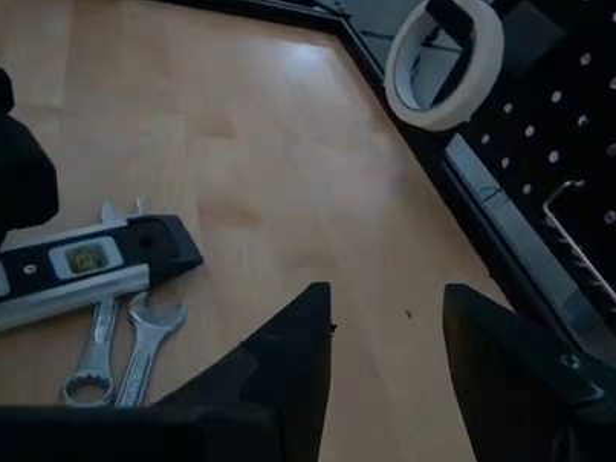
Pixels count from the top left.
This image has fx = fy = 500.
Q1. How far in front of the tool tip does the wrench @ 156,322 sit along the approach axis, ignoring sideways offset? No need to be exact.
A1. ~13 centimetres

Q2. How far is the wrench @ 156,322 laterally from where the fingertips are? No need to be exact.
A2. Left: 11 centimetres

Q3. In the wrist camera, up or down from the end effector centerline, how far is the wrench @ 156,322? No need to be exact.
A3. Down: 9 centimetres

